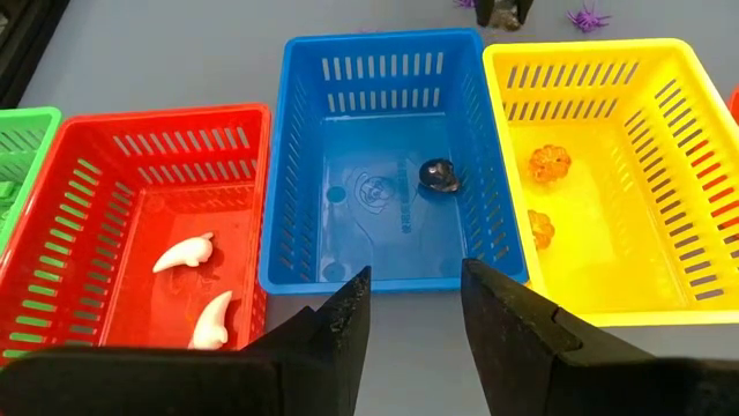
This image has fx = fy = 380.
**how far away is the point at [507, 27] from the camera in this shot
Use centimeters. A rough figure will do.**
29 centimeters.

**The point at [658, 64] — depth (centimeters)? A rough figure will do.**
21 centimeters.

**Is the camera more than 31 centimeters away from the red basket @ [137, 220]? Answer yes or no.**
No.

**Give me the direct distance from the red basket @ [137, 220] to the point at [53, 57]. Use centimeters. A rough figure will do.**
19 centimeters.

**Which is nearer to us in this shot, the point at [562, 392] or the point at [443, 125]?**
The point at [562, 392].

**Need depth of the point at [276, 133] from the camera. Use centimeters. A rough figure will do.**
19 centimeters.

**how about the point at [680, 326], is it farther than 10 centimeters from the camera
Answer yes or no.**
Yes.

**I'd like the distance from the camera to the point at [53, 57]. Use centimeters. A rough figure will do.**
30 centimeters.

